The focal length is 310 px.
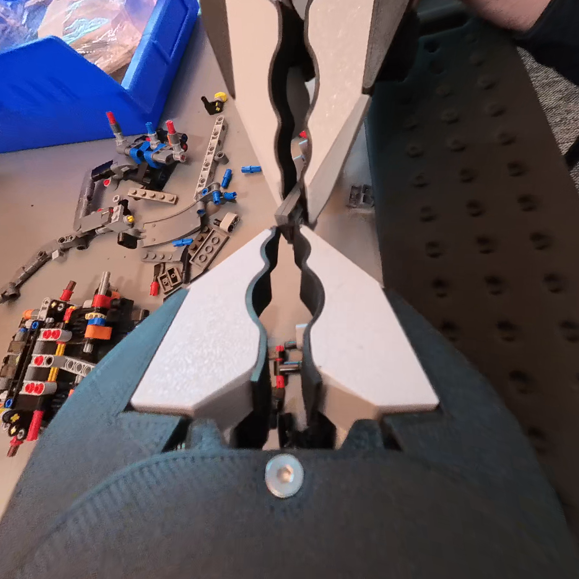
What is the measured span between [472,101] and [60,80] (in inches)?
12.02

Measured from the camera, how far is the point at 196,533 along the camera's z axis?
0.05 meters

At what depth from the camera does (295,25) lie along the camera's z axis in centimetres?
12.4

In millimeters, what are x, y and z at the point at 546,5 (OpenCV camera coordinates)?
(148, -164, 163)

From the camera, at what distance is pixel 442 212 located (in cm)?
16.6

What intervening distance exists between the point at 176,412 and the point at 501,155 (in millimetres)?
199

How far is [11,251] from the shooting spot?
29.9 cm

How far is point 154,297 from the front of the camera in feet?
0.76

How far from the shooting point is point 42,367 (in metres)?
0.20

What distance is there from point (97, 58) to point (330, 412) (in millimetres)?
361

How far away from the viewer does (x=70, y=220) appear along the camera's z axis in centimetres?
28.7

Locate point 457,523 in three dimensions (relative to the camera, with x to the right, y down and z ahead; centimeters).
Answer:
(2.4, 3.3, 4.8)

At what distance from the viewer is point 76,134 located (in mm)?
305

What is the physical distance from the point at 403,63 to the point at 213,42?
89 millimetres

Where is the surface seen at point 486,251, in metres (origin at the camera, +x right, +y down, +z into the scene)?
(0.099, -0.020, 0.154)

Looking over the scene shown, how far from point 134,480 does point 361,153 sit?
0.22 metres

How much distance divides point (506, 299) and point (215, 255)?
0.584 feet

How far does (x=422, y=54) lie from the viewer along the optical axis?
0.20m
